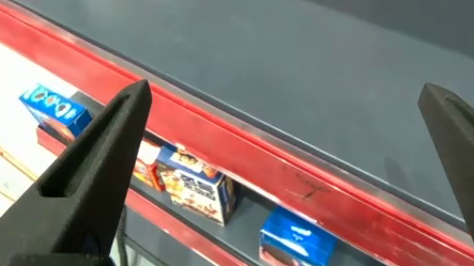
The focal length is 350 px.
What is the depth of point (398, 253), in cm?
24.8
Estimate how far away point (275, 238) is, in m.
0.50
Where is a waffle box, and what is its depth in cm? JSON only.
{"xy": [198, 187], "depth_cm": 55.9}
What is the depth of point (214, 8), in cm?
33.5
